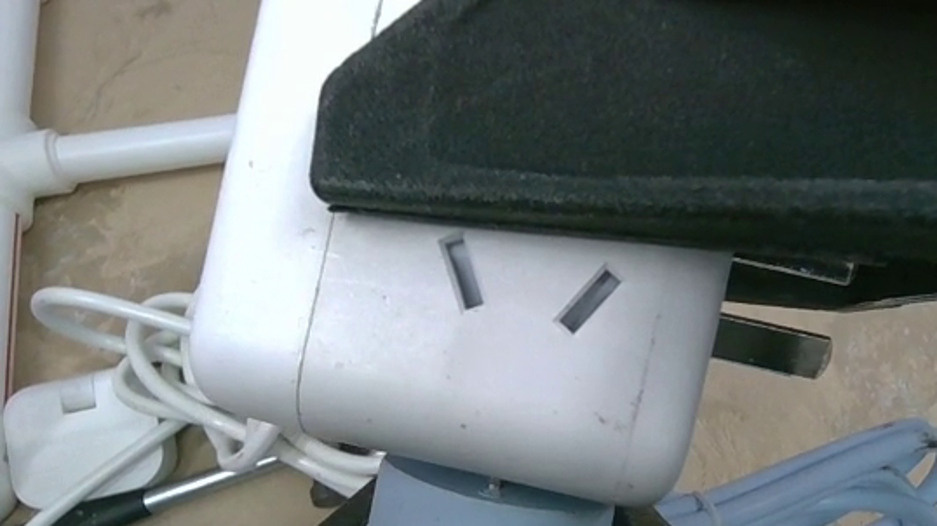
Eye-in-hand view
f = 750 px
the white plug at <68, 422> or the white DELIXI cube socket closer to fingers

white DELIXI cube socket

